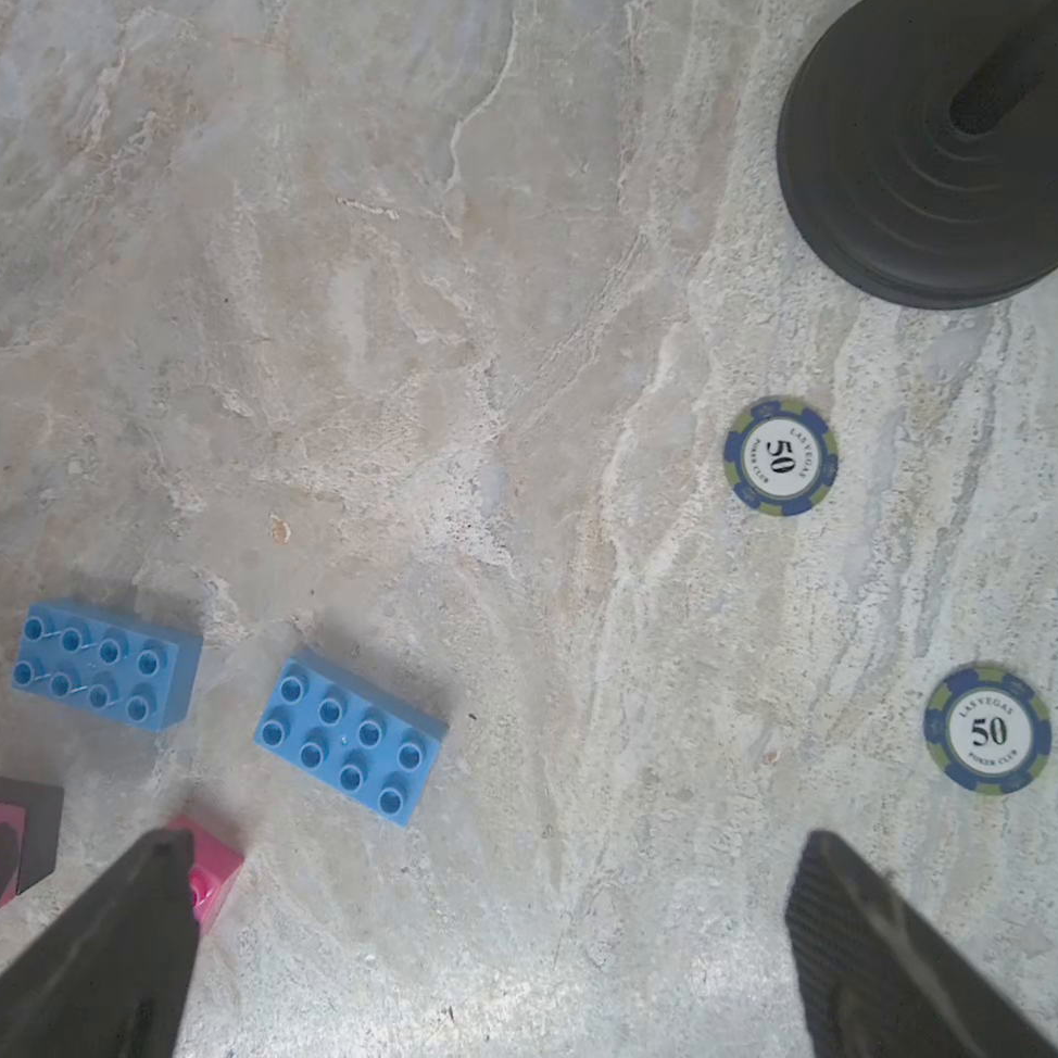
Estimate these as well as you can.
how long is the blue brick at (338, 729)
Reply in plain English.
=> It's about 6.2 centimetres long.
How far apart are the black stand at (954, 127) and the blue brick at (338, 729) in real space, point to point? Reply in plain English.
=> Somewhere around 29.3 centimetres.
